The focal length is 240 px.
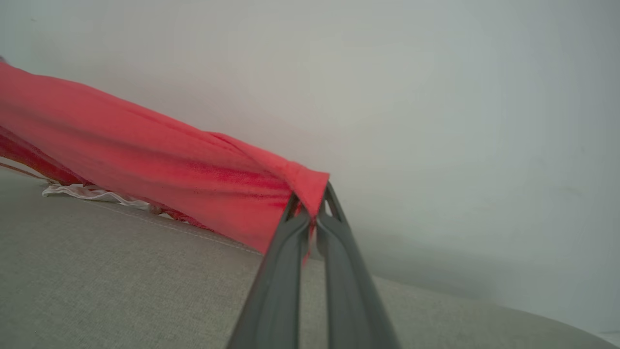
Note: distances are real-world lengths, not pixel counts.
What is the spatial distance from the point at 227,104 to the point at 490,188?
32.2 cm

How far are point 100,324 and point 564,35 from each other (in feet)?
1.395

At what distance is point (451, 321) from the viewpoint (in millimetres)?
218

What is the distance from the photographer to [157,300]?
0.200 meters

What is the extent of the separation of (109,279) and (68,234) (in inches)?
3.44

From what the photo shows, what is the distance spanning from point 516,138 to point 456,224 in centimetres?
13.8

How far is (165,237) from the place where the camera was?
25.9cm

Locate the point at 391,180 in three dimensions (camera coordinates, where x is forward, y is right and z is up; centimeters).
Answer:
(29.5, 10.2, -1.0)

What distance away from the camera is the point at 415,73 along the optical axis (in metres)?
0.212

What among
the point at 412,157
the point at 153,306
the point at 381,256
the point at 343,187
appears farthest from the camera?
the point at 381,256

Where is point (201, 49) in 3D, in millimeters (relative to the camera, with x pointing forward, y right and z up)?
(236, -108, 124)

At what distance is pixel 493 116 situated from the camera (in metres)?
0.222

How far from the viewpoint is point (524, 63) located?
18.9 cm

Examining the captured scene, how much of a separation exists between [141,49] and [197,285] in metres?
0.251

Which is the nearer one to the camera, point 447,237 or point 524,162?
point 524,162

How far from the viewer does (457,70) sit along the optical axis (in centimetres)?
20.4

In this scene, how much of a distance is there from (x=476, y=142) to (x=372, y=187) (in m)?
0.123

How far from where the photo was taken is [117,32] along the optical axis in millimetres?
242

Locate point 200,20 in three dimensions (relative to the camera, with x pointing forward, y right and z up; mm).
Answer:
(218, -101, 142)

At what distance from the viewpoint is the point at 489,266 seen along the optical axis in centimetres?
36.9

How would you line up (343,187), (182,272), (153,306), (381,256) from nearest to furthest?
(153,306) → (182,272) → (343,187) → (381,256)

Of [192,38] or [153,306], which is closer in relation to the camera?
[153,306]

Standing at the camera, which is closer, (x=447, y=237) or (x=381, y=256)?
(x=447, y=237)
